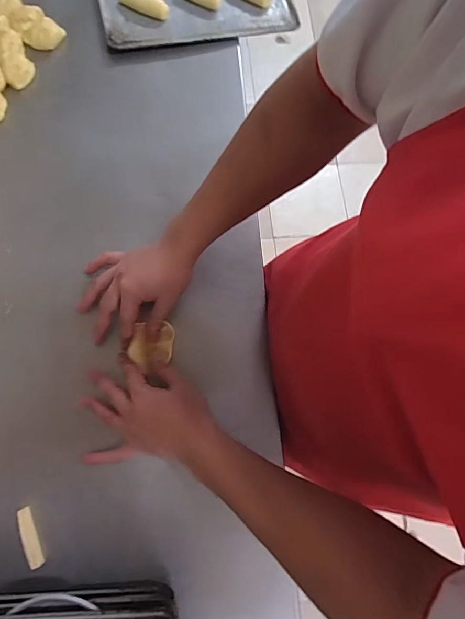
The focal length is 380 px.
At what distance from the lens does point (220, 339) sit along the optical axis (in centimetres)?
54.7

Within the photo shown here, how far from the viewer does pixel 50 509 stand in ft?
1.518

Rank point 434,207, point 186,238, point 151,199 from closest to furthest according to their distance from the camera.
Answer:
1. point 434,207
2. point 186,238
3. point 151,199

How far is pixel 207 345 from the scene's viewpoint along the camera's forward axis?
1.787ft

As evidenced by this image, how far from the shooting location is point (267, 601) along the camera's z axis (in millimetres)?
494

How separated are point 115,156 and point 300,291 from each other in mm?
371

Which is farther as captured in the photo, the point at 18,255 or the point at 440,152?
the point at 18,255

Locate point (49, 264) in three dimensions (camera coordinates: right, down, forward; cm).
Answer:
(-26.2, -6.5, 52.1)

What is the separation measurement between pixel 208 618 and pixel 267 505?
20.7 cm

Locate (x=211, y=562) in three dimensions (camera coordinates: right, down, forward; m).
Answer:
(-0.028, 0.307, 0.487)

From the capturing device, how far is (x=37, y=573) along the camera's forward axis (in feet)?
1.466

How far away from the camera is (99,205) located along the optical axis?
0.544 m

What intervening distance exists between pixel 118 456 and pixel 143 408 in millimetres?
73

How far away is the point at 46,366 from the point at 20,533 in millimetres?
197

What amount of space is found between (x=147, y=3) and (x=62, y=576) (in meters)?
0.841

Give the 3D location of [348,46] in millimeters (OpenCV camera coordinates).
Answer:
(81, -188, 272)

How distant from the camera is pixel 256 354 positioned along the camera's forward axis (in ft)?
1.784

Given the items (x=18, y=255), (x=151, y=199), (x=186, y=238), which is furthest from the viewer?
(x=151, y=199)

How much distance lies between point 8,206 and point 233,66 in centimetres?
43.3

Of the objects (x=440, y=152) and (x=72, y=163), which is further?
(x=72, y=163)

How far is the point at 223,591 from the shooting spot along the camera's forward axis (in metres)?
0.482

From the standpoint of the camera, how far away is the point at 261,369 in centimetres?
54.1

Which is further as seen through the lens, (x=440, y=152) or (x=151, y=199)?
(x=151, y=199)
